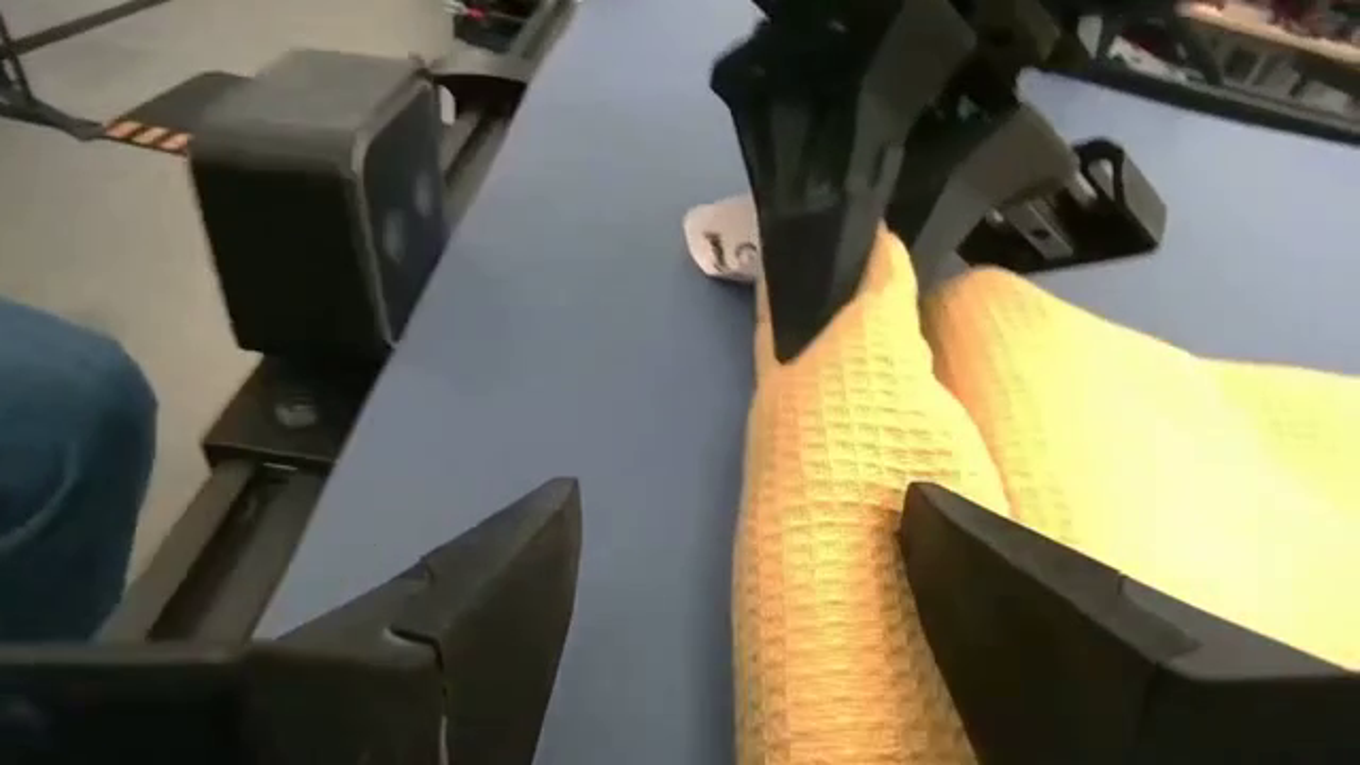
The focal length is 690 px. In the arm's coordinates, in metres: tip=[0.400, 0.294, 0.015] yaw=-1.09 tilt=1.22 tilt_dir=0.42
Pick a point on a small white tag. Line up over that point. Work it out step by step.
Small white tag: pixel (719, 224)
Spot straight below the gripper: (737, 535)
Offset right in the image ≈ 0.002 m
Offset up in the image ≈ 0.110 m
Image right, in the arm's axes = (cos(yaw), sin(yaw)) = (cos(-1.09), sin(-1.09)) = (0.462, -0.887)
Image up, in the arm's axes = (-sin(yaw), cos(yaw)) = (0.887, 0.462)
Move = offset right × image right + offset up × image up = 0.002 × (0.462, -0.887) + 0.110 × (0.887, 0.462) = (0.098, 0.049) m
Goal = tip + move = (0.400, 0.294) + (0.098, 0.049) = (0.498, 0.343) m
Distance to move = √(0.098² + 0.049²) = 0.110 m
Lined up already (within 0.02 m)? 0.110 ≥ 0.02, so no
